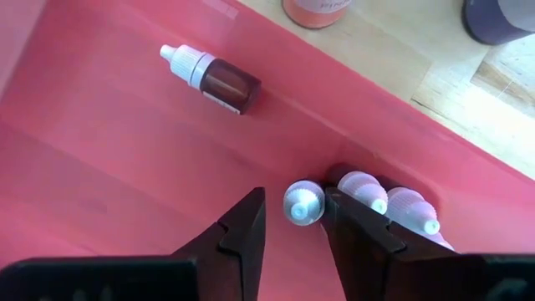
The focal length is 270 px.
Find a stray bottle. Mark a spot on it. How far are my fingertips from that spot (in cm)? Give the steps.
Where the fingertips would meet: pixel (299, 197), depth ≈ 10.9 cm
Stray bottle: pixel (227, 84), depth ≈ 12.4 cm
Ahead = object depth - fingertip depth = 12.4 - 10.9 = 1.5 cm
Right of the fingertips ≈ -3.1 cm
Down from the fingertips ≈ -4.9 cm
Total distance = sqrt(ahead^2 + right^2 + down^2) = sqrt(1.5^2 + (-3.1)^2 + (-4.9)^2) = 6.0 cm
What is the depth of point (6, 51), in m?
0.14
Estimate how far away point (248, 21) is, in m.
0.14
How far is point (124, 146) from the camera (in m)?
0.14
